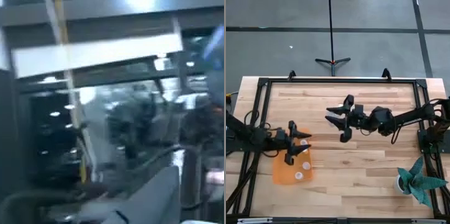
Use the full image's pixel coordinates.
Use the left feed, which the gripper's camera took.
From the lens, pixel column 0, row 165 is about 2.7 metres away.
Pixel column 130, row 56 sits 3.5 metres from the camera.
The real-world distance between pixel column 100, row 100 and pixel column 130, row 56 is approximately 0.5 metres.
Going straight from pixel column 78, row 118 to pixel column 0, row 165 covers 1.1 metres.
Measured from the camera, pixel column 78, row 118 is 3.6 metres away.
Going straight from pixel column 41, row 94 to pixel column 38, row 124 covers 0.3 metres.
